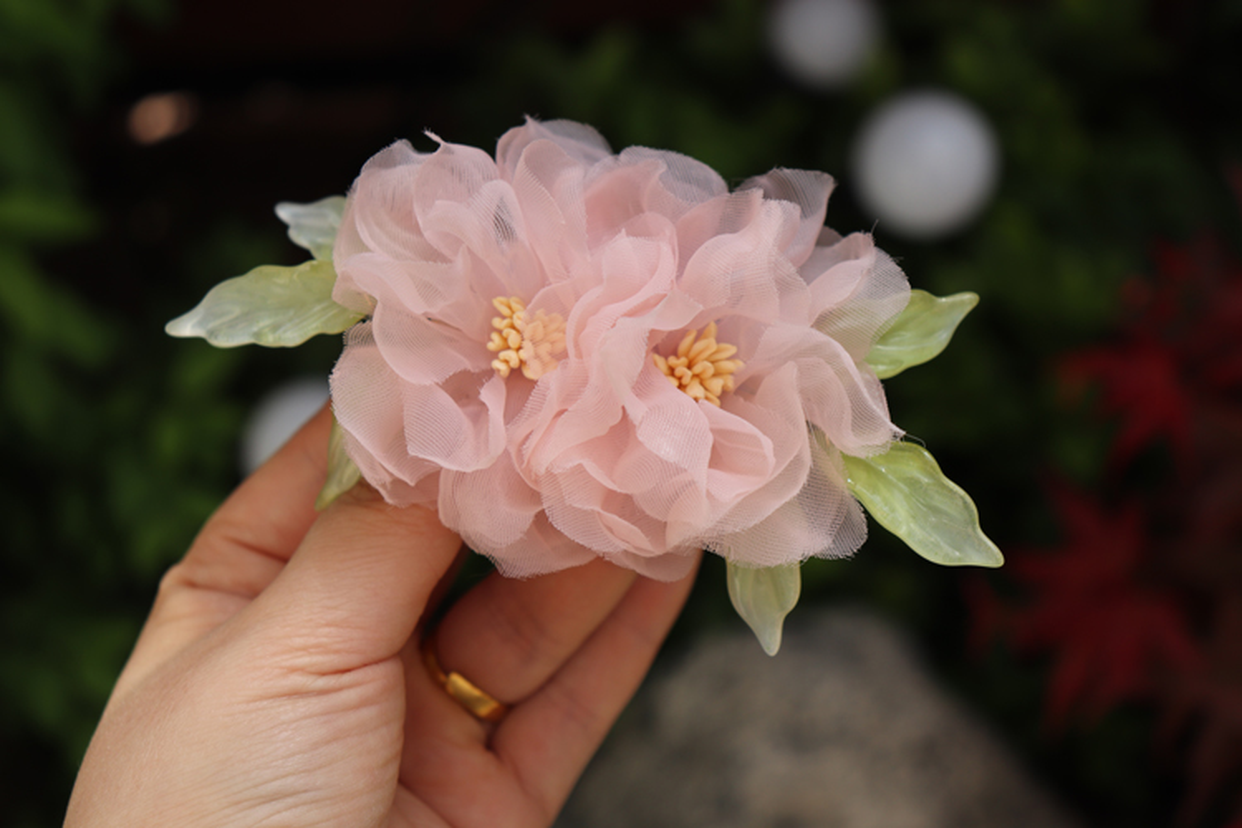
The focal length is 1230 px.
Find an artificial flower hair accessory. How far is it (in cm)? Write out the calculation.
Pixel: (611, 358)
Opposite edges: (221, 285), (969, 504)
Span in pixels = √((969 - 221)² + (504 - 285)²) = 779 px
Physical span ≈ 11.9 cm
Distance = focal length · physical span / span in pixels = 1230 · 11.9 / 779 = 18.8 cm
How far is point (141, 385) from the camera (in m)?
0.327
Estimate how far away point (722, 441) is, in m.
0.185
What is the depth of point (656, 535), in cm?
18.7
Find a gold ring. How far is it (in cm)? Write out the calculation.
Pixel: (461, 686)
Opposite edges: (419, 648), (497, 721)
Span in pixels = √((497 - 419)² + (721 - 648)²) = 107 px
Physical span ≈ 2.1 cm
Distance = focal length · physical span / span in pixels = 1230 · 2.1 / 107 = 24.1 cm
